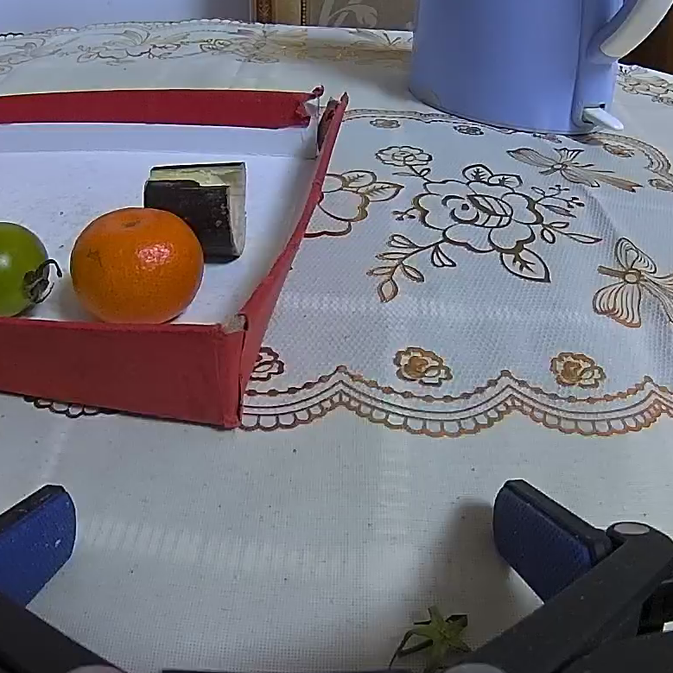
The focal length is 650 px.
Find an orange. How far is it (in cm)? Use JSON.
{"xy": [137, 263], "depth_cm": 19.2}
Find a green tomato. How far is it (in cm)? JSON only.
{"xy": [3, 266], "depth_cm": 19.8}
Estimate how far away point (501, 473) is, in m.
0.161
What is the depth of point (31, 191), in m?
0.290
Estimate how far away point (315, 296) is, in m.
0.226
